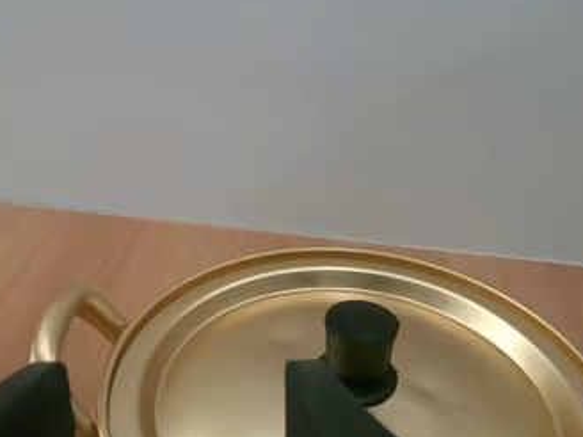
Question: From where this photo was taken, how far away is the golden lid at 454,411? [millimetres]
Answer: ~224 millimetres

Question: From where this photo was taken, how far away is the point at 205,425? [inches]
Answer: ~8 inches

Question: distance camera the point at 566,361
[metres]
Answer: ~0.25 metres

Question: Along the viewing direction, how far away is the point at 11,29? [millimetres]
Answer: ~397 millimetres

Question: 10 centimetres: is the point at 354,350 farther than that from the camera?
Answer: yes

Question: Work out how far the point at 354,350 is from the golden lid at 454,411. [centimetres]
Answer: ~4 centimetres

